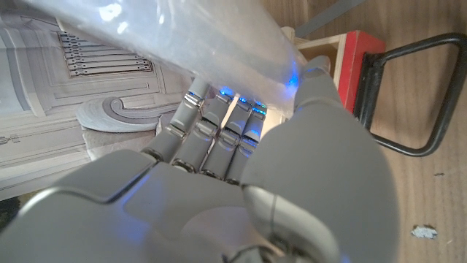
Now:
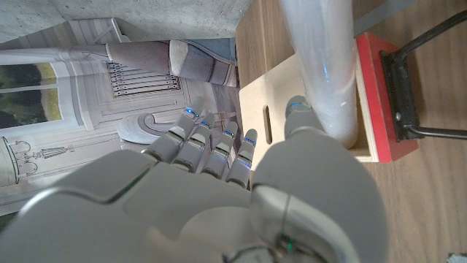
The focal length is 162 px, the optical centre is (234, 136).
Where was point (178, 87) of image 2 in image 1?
[150, 68]
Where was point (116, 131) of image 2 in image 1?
[75, 117]
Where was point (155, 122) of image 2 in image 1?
[124, 107]
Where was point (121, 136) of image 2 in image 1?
[82, 123]
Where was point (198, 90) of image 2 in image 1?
[173, 73]
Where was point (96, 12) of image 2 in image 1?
out of view
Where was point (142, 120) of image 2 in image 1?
[108, 105]
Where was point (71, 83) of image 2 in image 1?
[8, 57]
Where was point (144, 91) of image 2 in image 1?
[109, 72]
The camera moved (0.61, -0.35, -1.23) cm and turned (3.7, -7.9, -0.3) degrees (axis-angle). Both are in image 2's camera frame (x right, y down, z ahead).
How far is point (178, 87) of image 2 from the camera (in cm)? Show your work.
In image 1: (150, 68)
Lens distortion: small
Without the rotation = (150, 68) rotated by (-3.7, 7.9, 0.3) degrees = (178, 83)
Disparity in y = 83 - 87 = -4 px, too small to triangulate
Depth: about 52.3 cm
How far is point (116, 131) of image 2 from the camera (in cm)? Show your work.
In image 1: (75, 117)
Lens distortion: small
Without the rotation = (75, 117) rotated by (-3.7, 7.9, 0.3) degrees = (115, 128)
Disparity in y = 128 - 131 = -3 px, too small to triangulate
Depth: about 46.3 cm
